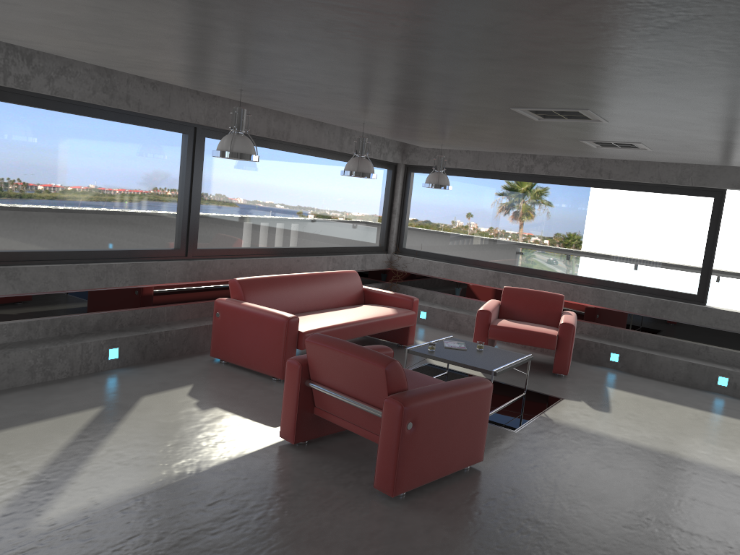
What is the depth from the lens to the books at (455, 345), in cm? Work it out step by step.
Edges: (443, 343), (466, 346)
Real span parallel to the image plane ≈ 24.1 cm
Apparent span = √((466 − 443)² + (346 − 343)²) = 23 px
Focal length ≈ 640 px
Distance from the camera = focal length × real span ÷ apparent span = 640 × 24.1 ÷ 23 = 670.6 cm
